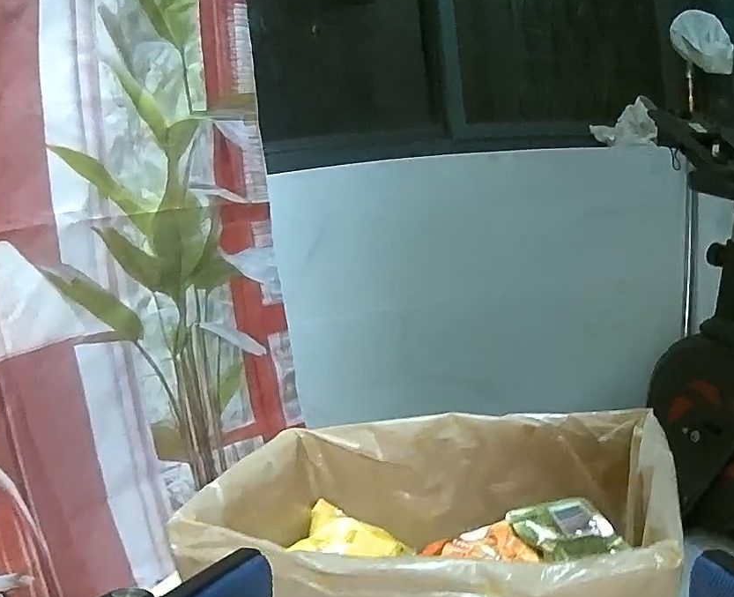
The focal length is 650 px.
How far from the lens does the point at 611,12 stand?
169.5 cm

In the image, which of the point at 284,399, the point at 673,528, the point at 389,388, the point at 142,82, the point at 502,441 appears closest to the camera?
the point at 673,528

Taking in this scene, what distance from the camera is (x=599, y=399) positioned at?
1.583 metres

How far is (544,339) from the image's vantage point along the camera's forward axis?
1519 millimetres

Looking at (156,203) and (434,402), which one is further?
(434,402)

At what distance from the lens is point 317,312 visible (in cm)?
133.0

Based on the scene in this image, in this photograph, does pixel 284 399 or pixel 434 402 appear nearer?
pixel 284 399

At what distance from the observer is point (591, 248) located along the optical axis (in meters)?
1.555

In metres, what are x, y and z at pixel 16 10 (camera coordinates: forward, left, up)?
(0.623, 0.409, 0.338)

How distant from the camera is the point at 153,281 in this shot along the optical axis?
810 millimetres

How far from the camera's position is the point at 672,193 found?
5.343 feet

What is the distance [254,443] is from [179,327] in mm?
218

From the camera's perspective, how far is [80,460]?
2.269 ft

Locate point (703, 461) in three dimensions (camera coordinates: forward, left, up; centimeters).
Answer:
(134.7, -77.6, -36.7)

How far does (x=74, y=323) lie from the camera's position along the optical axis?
2.298ft

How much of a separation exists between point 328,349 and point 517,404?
482 mm

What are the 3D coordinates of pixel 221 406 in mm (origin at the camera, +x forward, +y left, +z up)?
(898, 206, -146)

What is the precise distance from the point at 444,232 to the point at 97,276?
0.851m

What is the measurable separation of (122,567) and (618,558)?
650 mm

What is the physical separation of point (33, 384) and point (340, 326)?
2.524 ft

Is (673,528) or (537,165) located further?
(537,165)

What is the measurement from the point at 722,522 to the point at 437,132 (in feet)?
3.800

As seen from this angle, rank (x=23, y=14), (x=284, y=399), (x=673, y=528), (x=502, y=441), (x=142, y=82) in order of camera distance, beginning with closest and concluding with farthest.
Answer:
(x=673, y=528) → (x=502, y=441) → (x=23, y=14) → (x=142, y=82) → (x=284, y=399)
